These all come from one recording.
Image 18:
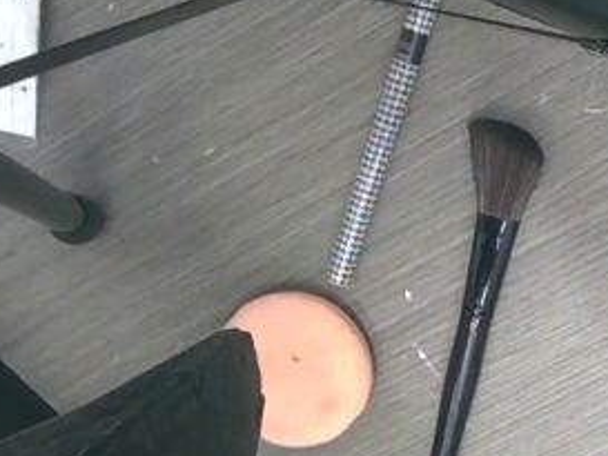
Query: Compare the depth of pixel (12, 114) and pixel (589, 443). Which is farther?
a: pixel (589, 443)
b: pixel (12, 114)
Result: b: pixel (12, 114)
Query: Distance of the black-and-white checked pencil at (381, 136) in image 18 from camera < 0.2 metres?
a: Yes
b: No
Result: b: No
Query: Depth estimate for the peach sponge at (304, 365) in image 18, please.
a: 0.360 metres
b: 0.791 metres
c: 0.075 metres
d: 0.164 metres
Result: a: 0.360 metres
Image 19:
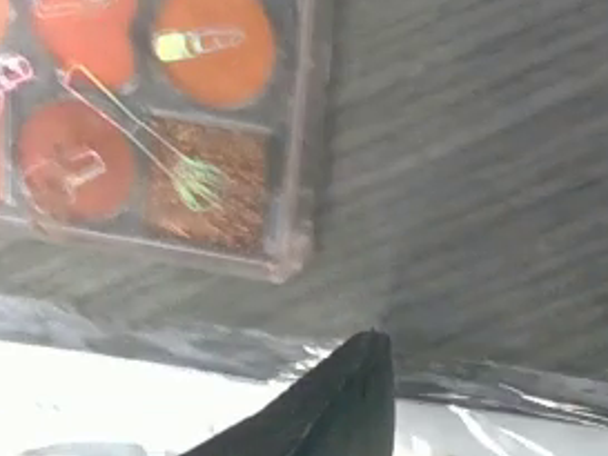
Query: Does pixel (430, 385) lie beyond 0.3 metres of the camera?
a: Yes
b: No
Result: b: No
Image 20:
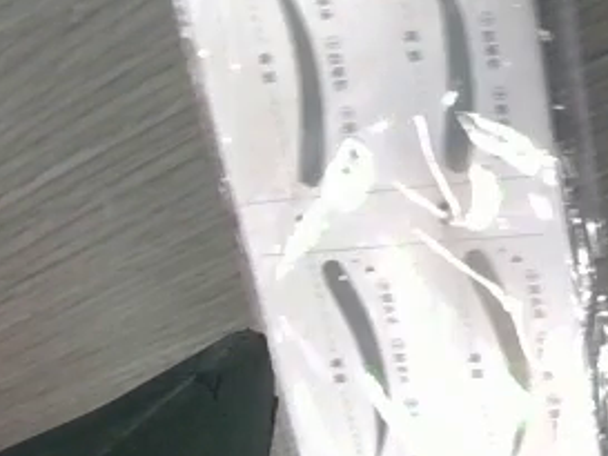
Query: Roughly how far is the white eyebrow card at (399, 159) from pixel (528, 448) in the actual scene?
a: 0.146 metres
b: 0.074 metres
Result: b: 0.074 metres
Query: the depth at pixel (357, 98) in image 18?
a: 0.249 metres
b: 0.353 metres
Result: b: 0.353 metres
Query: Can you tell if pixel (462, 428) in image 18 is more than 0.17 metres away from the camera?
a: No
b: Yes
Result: b: Yes
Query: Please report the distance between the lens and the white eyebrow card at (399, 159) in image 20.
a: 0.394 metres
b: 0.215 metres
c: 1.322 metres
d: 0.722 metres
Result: b: 0.215 metres
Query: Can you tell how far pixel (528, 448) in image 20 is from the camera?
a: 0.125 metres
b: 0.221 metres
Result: b: 0.221 metres
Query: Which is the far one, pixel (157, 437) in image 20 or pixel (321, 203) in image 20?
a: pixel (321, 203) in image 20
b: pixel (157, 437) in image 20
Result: a: pixel (321, 203) in image 20
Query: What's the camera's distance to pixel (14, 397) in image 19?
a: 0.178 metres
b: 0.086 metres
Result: a: 0.178 metres
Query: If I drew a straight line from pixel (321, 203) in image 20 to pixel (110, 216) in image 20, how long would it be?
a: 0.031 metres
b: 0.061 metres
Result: b: 0.061 metres
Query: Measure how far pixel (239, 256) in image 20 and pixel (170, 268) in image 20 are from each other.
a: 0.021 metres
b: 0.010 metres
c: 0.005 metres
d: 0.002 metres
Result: a: 0.021 metres
